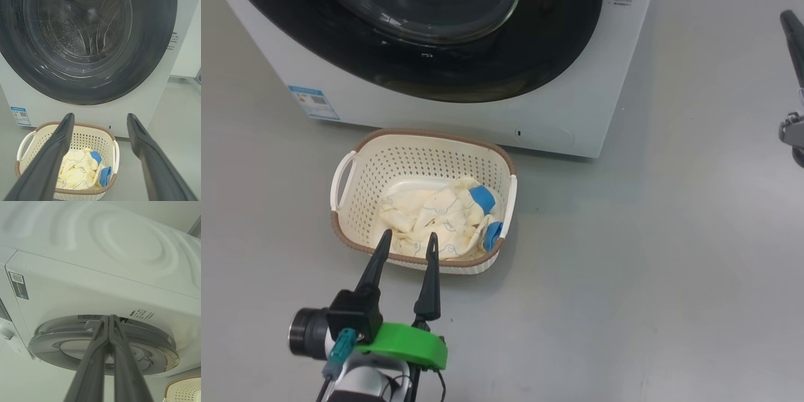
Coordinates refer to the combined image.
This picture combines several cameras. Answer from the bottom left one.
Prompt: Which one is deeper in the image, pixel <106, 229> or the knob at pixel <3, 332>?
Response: knob at pixel <3, 332>

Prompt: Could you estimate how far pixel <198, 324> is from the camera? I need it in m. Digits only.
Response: 0.287

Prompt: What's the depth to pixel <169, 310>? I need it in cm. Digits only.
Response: 26.0

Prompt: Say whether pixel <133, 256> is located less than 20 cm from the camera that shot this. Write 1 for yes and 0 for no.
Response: 0

